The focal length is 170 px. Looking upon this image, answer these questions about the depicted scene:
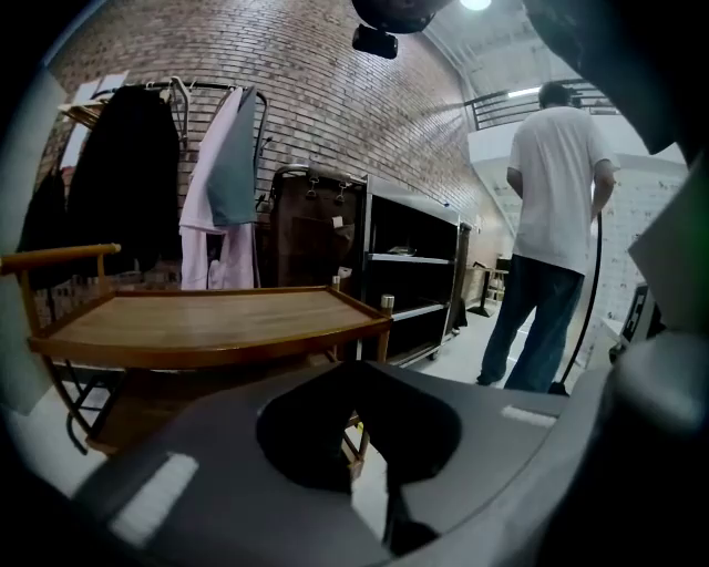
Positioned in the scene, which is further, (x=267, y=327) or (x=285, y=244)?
(x=285, y=244)

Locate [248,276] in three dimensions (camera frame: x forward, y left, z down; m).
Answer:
(0.474, 0.331, -0.009)

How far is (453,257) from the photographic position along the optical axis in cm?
100.9

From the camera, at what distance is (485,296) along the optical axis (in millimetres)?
2398

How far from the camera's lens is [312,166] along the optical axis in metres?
0.474

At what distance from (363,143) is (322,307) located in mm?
1282

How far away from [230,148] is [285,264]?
0.387m

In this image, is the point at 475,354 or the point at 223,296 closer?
the point at 223,296

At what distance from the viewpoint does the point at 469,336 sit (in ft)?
5.409

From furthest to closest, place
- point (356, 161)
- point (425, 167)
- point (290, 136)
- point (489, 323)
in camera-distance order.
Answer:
1. point (489, 323)
2. point (425, 167)
3. point (356, 161)
4. point (290, 136)

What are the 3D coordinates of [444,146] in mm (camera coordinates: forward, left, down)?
(1649, -1156, -1696)

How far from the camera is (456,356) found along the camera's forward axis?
1.288 m

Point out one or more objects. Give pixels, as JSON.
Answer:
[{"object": "rail", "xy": [216, 86]}]

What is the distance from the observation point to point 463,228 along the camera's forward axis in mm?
1025

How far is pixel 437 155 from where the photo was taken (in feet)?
5.179

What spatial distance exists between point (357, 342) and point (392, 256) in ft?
1.344

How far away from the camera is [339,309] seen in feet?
1.146

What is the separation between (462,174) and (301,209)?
8.827 feet
